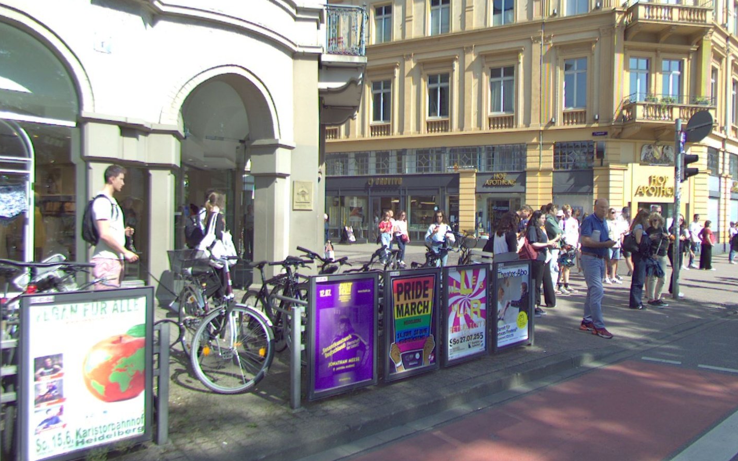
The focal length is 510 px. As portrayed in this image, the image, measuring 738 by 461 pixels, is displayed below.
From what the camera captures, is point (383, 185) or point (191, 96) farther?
point (383, 185)

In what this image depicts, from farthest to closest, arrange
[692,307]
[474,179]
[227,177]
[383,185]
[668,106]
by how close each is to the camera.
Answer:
[383,185] → [474,179] → [668,106] → [227,177] → [692,307]

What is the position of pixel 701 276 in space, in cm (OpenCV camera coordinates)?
(908, 122, 1379)

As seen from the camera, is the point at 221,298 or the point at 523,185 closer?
the point at 221,298

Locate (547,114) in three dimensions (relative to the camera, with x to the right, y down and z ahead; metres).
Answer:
(8.52, -5.35, 24.17)

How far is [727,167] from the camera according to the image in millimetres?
25328

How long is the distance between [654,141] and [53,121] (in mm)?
23738

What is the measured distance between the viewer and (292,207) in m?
9.97

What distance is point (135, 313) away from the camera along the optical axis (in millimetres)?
7364

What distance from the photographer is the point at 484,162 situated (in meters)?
26.3

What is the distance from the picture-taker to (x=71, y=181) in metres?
17.4

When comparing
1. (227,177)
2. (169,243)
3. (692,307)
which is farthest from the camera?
(227,177)

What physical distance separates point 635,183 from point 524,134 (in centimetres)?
546

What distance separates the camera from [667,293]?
10.5m

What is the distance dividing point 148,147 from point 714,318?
9401 mm

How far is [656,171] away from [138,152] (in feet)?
73.6

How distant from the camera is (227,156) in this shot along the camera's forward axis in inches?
556

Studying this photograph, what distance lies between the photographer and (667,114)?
21.9 m

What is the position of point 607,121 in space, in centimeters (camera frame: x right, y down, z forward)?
(1081, -473, 2286)

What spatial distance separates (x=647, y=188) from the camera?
75.2 feet

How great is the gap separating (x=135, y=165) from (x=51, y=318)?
2498mm

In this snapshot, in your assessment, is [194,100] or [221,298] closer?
[221,298]

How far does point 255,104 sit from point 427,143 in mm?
18604
